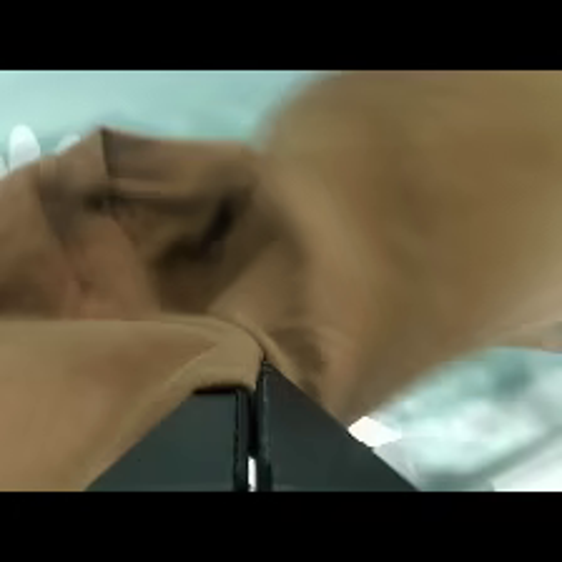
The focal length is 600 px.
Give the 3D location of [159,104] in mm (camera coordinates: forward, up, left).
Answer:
(289, 90, 49)

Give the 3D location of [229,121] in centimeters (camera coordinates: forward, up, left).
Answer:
(30.9, 8.7, 1.7)

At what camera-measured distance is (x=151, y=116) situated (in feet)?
0.942

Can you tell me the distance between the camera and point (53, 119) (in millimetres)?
263

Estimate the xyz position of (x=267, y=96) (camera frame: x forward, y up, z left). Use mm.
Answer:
(321, 103, -3)

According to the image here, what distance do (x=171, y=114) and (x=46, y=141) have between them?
0.062 metres

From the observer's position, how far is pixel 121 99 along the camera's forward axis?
27.9 centimetres

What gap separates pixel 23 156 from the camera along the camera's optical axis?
0.258m

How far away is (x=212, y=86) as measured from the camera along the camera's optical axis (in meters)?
0.304

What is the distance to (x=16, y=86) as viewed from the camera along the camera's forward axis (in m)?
0.255

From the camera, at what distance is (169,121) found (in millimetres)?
292

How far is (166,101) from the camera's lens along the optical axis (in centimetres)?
29.1

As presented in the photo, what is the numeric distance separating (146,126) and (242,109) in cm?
5.5

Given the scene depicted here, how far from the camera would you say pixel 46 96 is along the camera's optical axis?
10.29 inches
